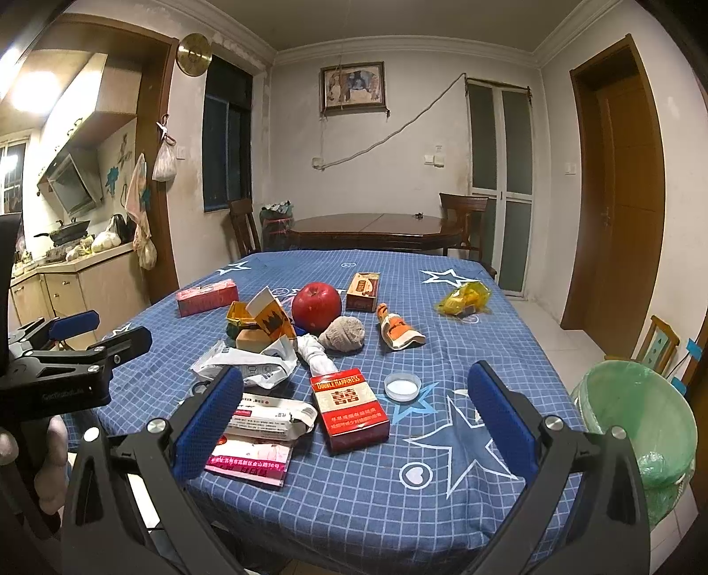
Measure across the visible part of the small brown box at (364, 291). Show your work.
Physical span: about 5.6 cm
Opposite edges: (347, 289), (377, 293)
Span in pixels = sqrt((377 - 347)^2 + (293 - 289)^2) = 30 px
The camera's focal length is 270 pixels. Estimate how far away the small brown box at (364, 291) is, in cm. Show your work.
Distance = focal length * physical span / span in pixels = 270 * 5.6 / 30 = 50.4 cm
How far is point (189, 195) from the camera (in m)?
1.489
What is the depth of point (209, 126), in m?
1.609
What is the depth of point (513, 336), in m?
0.391
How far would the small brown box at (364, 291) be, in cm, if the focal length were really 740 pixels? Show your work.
Distance = focal length * physical span / span in pixels = 740 * 5.6 / 30 = 138.1 cm
